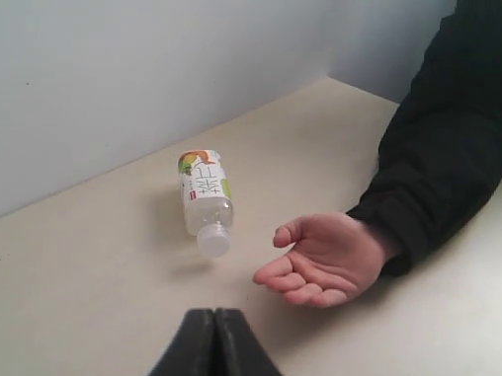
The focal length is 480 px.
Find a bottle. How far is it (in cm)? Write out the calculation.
Position in the image: (208, 197)
Edge pixels: (183, 206), (230, 200)
Size in the image = √((230 − 183)² + (206 − 200)²) = 47 px
Physical size ≈ 5.8 cm
Depth = focal length × physical size / size in the image = 480 × 5.8 / 47 = 59.2 cm
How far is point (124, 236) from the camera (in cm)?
62.9
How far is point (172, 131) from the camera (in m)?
0.798
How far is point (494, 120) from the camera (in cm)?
66.1
